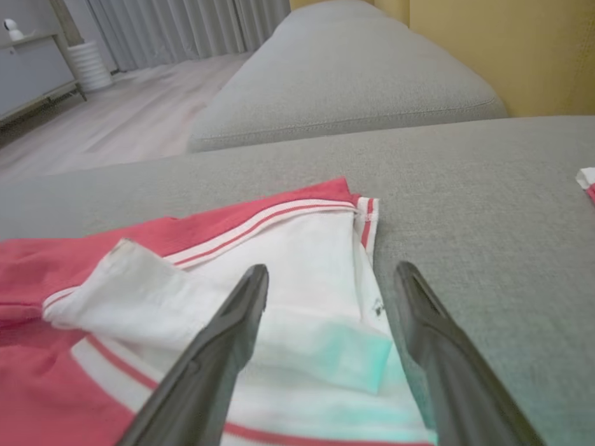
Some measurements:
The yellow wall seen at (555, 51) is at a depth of 40.9 cm.
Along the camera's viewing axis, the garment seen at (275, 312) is 13.5 cm out.
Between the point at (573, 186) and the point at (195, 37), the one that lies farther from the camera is the point at (195, 37).
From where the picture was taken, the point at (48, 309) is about 14.6 cm away.
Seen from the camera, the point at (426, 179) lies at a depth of 23.4 cm.
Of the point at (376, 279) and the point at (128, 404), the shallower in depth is the point at (128, 404).
